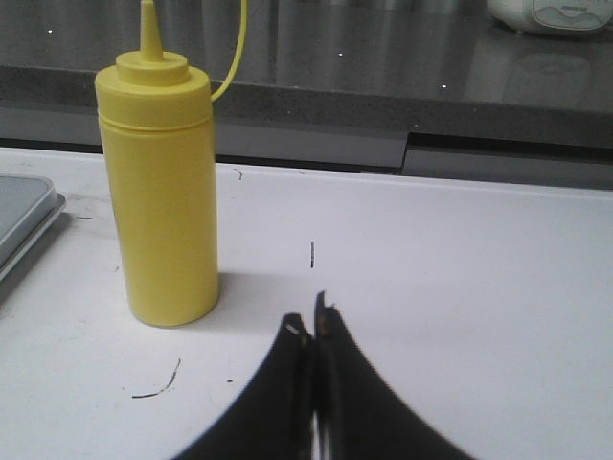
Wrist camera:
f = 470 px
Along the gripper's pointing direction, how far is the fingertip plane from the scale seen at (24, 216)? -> 23.7 centimeters.
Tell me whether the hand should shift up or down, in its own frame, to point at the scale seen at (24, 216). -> Down.
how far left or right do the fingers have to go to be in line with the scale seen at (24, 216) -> 21.5 centimeters to the left.
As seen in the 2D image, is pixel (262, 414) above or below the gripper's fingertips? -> Below.
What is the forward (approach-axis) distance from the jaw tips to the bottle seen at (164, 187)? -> 15.6 centimeters.
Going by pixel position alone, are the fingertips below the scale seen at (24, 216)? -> Yes.
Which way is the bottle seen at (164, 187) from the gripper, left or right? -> Left.
